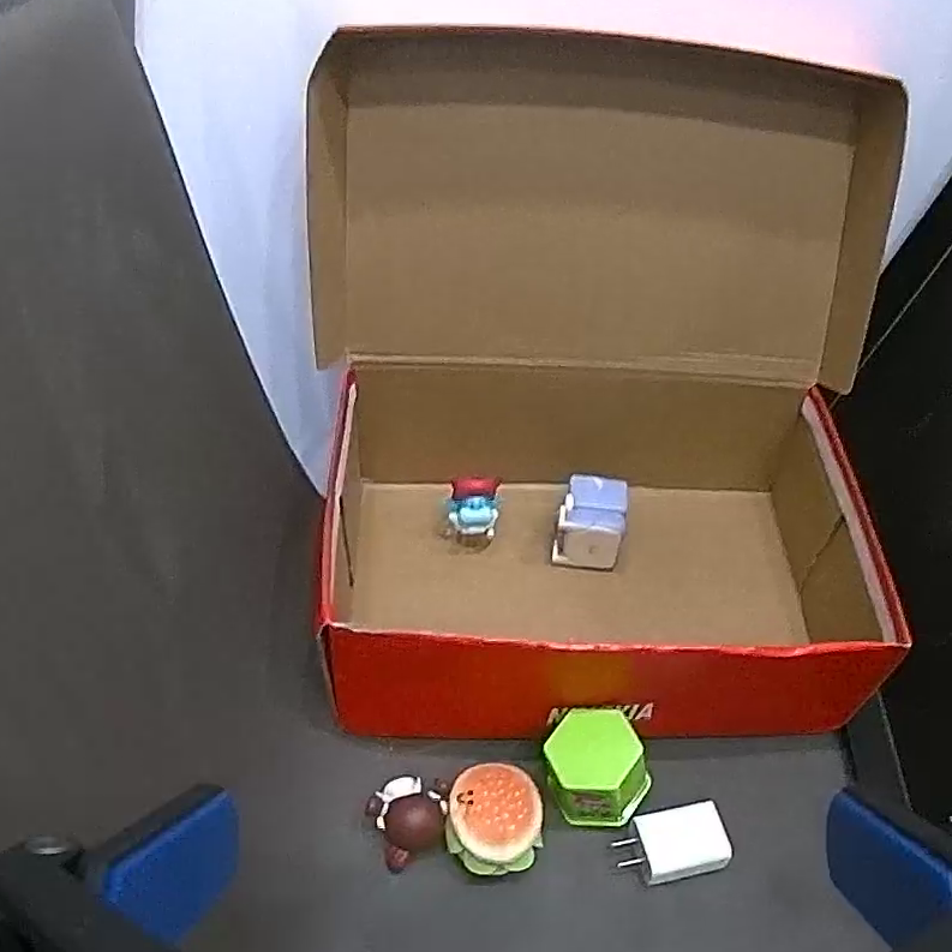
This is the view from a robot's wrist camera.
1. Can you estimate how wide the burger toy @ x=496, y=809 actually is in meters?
0.053 m
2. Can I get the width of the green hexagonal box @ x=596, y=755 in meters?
0.057 m
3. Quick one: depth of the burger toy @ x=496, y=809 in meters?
0.411 m
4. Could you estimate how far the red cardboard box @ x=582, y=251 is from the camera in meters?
0.446 m
